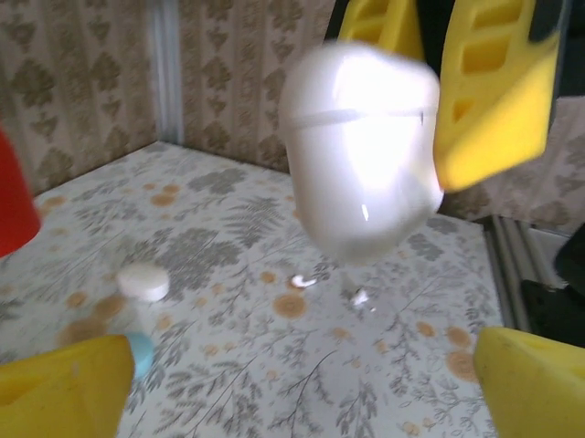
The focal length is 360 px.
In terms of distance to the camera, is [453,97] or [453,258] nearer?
[453,97]

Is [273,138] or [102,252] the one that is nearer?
[102,252]

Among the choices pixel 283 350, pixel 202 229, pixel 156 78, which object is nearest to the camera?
pixel 283 350

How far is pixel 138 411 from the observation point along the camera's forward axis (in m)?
0.30

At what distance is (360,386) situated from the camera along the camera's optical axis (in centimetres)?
34.7

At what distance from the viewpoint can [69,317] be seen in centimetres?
37.4

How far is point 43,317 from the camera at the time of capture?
370 millimetres

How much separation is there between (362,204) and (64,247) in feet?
1.68

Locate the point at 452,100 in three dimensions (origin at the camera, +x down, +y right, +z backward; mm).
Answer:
(-30, 39, -88)

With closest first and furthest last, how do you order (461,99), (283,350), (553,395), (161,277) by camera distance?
(553,395) < (461,99) < (283,350) < (161,277)

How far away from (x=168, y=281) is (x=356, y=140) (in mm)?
391

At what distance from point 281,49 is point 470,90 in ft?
2.19

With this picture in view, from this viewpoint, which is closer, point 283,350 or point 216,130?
point 283,350

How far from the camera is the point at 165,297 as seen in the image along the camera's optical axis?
1.359 ft

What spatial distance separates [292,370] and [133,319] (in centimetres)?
17.9

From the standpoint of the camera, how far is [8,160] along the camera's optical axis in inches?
7.86

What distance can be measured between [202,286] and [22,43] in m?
0.43

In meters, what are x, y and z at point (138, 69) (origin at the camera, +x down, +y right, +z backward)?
(-0.305, -0.320, -0.718)

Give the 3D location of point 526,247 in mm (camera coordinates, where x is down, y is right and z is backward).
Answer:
(48, 395, -603)

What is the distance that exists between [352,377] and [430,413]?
7.7cm

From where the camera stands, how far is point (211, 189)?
649mm

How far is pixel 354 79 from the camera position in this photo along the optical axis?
6.4cm

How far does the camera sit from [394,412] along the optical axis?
0.33 meters
